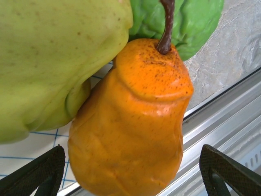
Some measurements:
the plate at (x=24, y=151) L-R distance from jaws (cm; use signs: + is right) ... -7.5
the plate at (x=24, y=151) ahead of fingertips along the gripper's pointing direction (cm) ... 1.1
